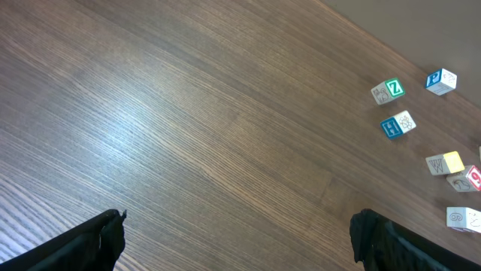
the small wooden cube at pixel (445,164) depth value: 37 centimetres
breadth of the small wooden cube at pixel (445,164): 3 centimetres
